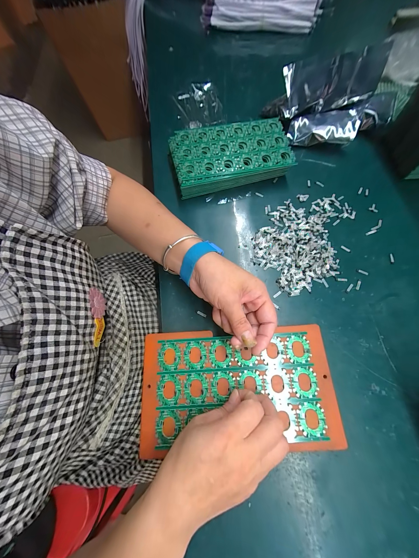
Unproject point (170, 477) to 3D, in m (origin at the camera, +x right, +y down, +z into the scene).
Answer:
(-0.034, 0.175, 0.168)

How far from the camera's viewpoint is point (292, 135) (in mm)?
382

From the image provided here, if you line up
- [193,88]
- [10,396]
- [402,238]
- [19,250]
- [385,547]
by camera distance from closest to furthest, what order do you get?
[10,396] < [19,250] < [385,547] < [402,238] < [193,88]

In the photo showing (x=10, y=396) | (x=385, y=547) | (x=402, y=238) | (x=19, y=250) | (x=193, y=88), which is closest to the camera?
(x=10, y=396)

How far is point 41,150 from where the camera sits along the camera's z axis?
177 millimetres

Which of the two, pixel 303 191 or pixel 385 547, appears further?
pixel 303 191

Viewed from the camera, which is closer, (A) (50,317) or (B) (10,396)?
(B) (10,396)

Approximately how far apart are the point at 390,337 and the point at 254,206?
284 millimetres

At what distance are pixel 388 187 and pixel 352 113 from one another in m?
0.15

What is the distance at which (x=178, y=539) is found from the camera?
0.16m

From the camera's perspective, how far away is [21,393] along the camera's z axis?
14.7cm

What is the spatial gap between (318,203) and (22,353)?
43.6 cm

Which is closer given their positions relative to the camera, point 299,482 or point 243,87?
point 299,482

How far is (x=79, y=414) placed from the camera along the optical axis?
7.84 inches

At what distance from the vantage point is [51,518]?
393 mm

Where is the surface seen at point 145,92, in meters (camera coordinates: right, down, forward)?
(-0.286, -0.829, 0.845)

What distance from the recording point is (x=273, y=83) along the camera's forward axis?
0.42 meters

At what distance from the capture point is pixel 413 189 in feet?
1.13

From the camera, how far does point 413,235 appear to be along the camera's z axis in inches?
12.46

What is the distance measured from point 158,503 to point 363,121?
0.63 m

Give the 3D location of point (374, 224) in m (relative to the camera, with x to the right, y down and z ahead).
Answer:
(0.278, -0.092, 0.321)

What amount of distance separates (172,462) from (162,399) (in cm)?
6.8

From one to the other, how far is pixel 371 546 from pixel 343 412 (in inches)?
4.71
